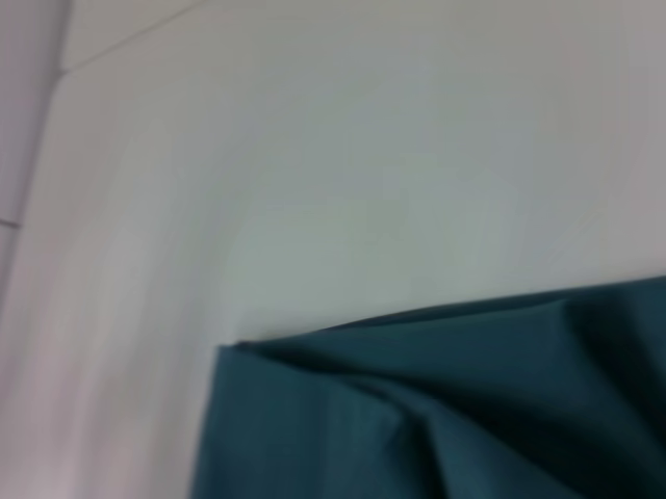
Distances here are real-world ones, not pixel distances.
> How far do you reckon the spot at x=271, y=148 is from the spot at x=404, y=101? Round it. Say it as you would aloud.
Four inches
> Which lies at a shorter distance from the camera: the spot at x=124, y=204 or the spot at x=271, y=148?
The spot at x=271, y=148
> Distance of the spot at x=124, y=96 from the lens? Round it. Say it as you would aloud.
Twenty-three inches
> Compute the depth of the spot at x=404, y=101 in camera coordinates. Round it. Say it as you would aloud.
Thirteen inches
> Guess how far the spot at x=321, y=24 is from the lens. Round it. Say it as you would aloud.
Sixteen inches
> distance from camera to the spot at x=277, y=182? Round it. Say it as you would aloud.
Fifteen inches
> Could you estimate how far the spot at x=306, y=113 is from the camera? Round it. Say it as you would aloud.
Fifteen inches
